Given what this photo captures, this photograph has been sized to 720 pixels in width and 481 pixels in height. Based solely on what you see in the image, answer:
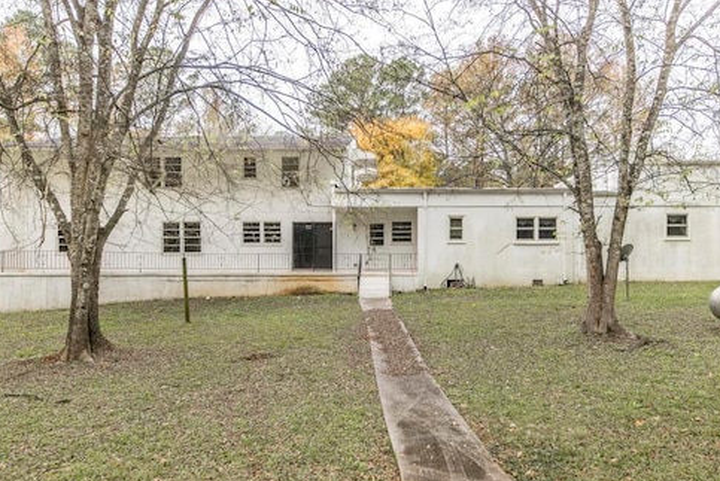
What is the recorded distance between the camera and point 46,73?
6.91 m

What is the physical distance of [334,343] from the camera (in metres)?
8.77

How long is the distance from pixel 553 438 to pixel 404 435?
4.37 feet

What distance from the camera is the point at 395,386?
6.06m

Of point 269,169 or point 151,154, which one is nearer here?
point 151,154

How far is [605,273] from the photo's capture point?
8.69 meters

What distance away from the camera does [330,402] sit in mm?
5420

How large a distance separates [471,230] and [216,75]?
11.7 meters

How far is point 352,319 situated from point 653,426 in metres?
7.68

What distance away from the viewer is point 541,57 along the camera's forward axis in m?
6.91

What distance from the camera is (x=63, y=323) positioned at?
12.0m

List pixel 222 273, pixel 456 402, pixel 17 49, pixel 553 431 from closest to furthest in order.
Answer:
pixel 553 431 → pixel 456 402 → pixel 17 49 → pixel 222 273

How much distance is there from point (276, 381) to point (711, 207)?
1732 cm

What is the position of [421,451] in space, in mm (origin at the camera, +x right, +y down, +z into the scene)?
(518, 1783, 3981)

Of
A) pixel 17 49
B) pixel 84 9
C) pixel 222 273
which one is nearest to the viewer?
pixel 84 9

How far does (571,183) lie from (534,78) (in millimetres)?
2016

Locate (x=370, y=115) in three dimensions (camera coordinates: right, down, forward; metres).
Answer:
(0.16, -1.65, 6.61)

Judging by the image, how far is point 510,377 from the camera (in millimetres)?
6194

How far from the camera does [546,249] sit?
659 inches

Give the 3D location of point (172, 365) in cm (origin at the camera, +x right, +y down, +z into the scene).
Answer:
(-282, 191, 749)

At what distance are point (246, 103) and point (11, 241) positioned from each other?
15409 mm

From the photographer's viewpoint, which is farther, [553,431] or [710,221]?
[710,221]

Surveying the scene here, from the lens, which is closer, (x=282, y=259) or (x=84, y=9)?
(x=84, y=9)
